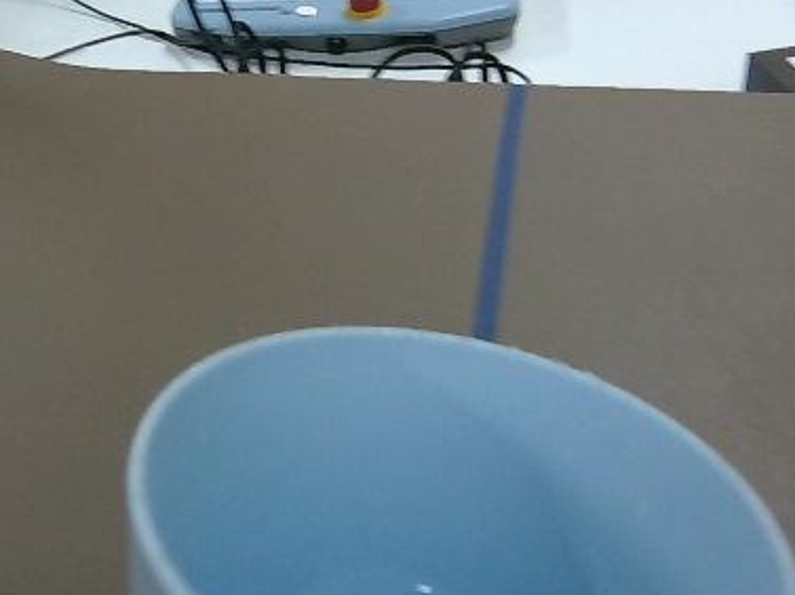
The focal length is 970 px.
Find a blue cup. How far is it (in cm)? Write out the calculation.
Position in the image: (652, 564)
Edge pixels: (129, 506), (762, 506)
Apparent span = 762 - 129 = 633 px
Real span ≈ 10.6 cm
Depth = focal length * real span / apparent span = 970 * 10.6 / 633 = 16.2 cm
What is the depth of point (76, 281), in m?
0.45
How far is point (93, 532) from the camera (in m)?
0.34
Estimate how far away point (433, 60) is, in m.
0.75
